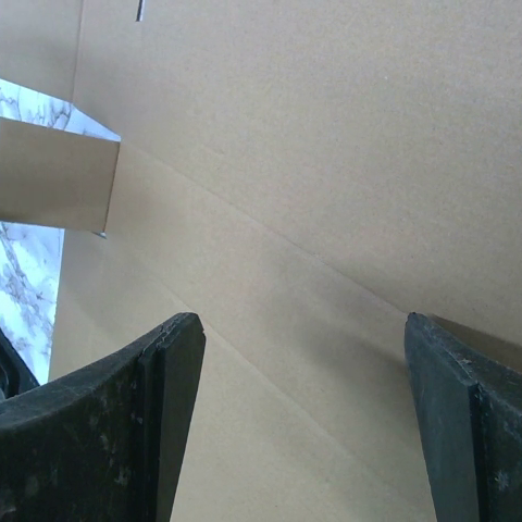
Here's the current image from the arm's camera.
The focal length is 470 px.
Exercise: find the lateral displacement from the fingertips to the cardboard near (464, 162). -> right 4.8 centimetres
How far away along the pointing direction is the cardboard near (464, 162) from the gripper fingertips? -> 3.0 centimetres
